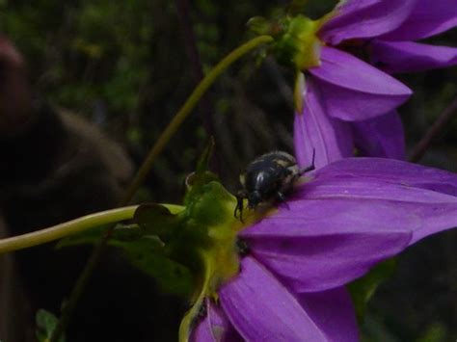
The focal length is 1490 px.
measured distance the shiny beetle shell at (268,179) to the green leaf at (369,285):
10.2cm
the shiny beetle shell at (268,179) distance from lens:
36.4cm
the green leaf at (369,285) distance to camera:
45.4cm
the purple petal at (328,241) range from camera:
33.9cm
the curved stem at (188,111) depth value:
41.5cm
